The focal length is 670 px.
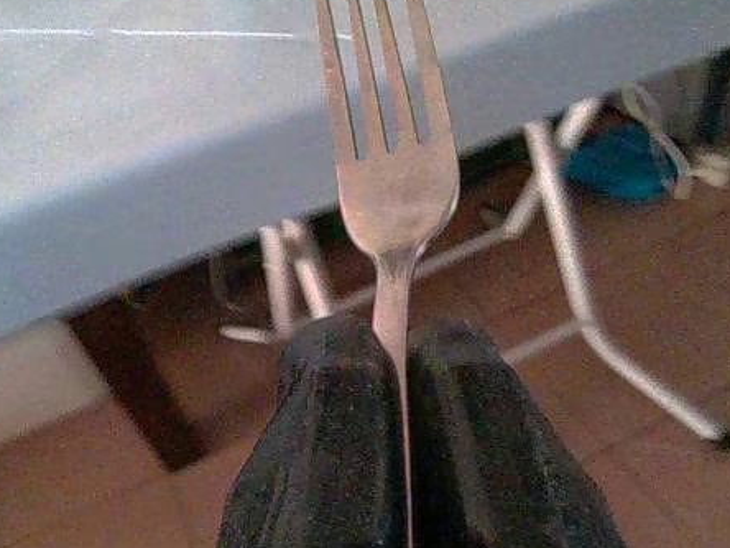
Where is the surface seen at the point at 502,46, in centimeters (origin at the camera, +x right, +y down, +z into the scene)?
(5.2, -8.7, 26.4)

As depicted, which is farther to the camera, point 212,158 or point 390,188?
point 212,158

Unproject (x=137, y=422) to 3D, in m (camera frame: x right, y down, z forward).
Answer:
(-0.325, 0.211, 0.913)

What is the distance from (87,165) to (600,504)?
0.705 ft

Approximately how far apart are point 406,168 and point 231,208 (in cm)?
14.4

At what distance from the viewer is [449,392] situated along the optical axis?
7.4 cm

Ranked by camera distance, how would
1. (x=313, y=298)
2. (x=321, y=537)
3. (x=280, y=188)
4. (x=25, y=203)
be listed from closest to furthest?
(x=321, y=537), (x=25, y=203), (x=280, y=188), (x=313, y=298)

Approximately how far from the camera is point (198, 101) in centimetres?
25.6

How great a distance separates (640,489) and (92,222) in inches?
33.70

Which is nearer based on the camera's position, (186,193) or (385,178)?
(385,178)

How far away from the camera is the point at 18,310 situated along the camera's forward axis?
0.770ft

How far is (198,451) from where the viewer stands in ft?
3.337

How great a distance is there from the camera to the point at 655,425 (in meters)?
0.946

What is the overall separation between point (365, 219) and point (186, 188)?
14.2cm

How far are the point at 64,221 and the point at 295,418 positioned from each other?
0.188 meters

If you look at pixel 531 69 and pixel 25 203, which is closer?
pixel 25 203

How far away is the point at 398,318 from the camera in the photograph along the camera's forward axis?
0.104 m

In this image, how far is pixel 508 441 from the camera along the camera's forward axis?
6.7 cm

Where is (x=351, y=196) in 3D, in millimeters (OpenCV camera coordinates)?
(-3, -14, 120)

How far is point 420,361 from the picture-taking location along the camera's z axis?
83mm

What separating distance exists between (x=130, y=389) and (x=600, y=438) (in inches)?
25.96

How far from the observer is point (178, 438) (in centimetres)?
96.9

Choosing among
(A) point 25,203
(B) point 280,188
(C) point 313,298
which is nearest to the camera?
(A) point 25,203
